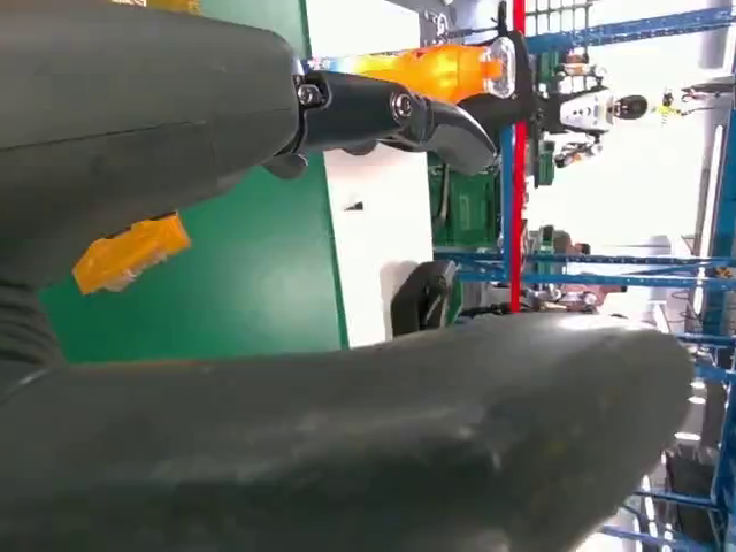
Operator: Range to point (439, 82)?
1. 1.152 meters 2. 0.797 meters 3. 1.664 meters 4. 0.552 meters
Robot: 4
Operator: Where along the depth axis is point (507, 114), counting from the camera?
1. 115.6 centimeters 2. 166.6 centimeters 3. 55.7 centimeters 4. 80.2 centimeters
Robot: 2
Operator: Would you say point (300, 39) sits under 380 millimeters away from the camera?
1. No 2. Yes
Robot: 1
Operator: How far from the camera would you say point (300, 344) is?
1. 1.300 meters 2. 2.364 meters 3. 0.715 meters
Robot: 3
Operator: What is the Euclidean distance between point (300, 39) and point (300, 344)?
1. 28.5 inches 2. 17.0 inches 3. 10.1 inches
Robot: 2
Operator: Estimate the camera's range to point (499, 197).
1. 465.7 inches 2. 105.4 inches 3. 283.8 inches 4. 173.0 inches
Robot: 2
